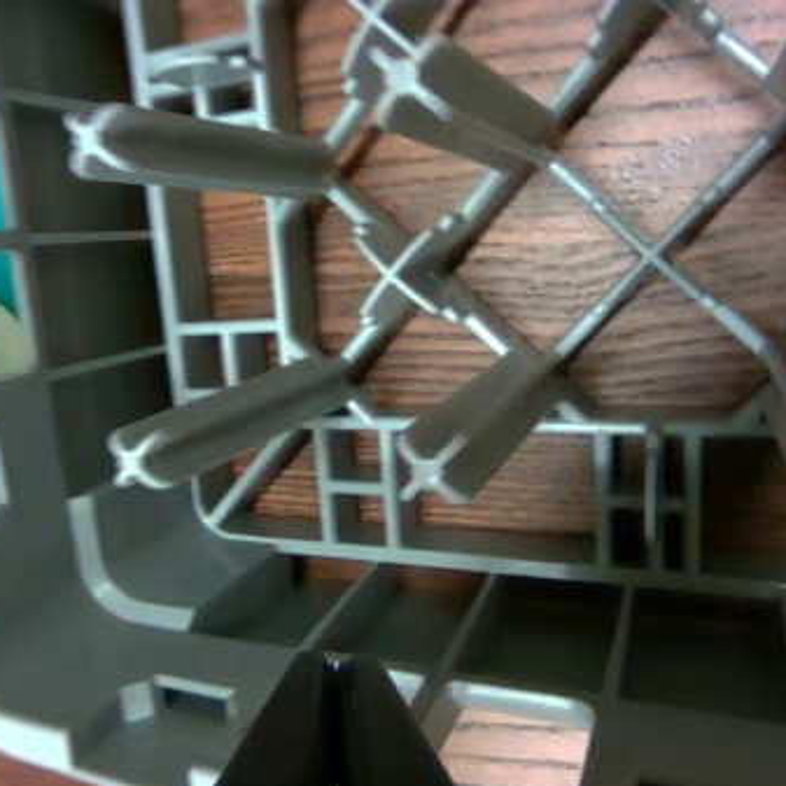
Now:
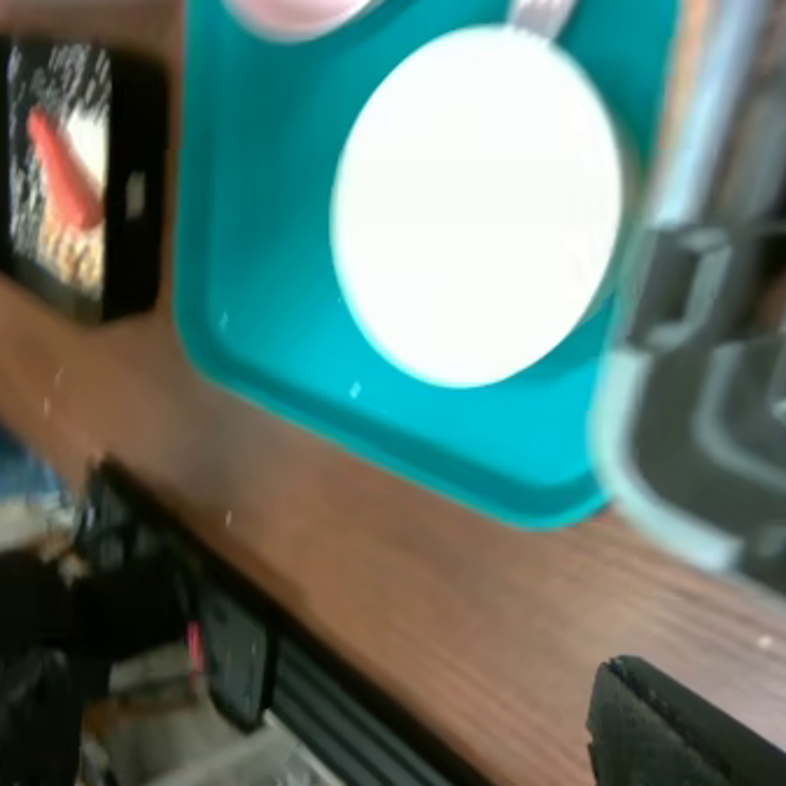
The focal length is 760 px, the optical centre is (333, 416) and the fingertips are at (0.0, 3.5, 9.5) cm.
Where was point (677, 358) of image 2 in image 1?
out of view
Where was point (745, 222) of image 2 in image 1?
[22, 375]
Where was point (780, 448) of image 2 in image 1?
[204, 569]
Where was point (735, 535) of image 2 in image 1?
[61, 728]
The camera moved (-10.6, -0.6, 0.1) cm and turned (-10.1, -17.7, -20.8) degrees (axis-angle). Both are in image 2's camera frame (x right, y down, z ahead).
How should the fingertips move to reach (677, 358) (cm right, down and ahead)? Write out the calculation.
In image 1: out of view, so can't triangulate
Estimated depth ≈ 18.3 cm
Right of the camera = (x − centre x) × depth / focal length = (677 − 333) × 18.3 / 760 = 8.3 cm
Down from the camera = (y − centre y) × depth / focal length = (358 − 416) × 18.3 / 760 = -1.4 cm
Offset = (right, down, depth) − fingertips = (8.3, -1.4, 18.3) − (0.0, 3.5, 9.5) = (8.3, -4.9, 8.8) cm
Would the fingertips close on that exact spot? no
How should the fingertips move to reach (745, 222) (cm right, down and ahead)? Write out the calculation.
In image 1: (22, 375)
Lens distortion: small
With the camera's turn undone = (22, 375) rotated by (10.1, 17.7, 20.8) degrees = (319, 183)
Parallax in x = 319 − 745 = -426 px
Pixels from centre = 319 − 333 = -14 px
Depth = (focal length × move right − pixels from centre × move ahead) / parallax = (760 × (-10.6) − (-14) × 0.1) / (-426) = (-8056 − (-1.4)) / (-426) = -8054.6 / (-426) = 18.9 cm
Right of the camera = (x − centre x) × depth / focal length = (745 − 333) × 18.9 / 760 = 10.2 cm
Down from the camera = (y − centre y) × depth / focal length = (222 − 416) × 18.9 / 760 = -4.8 cm
Offset = (right, down, depth) − fingertips = (10.2, -4.8, 18.9) − (0.0, 3.5, 9.5) = (10.2, -8.3, 9.4) cm
Would the fingertips close on that exact spot? no
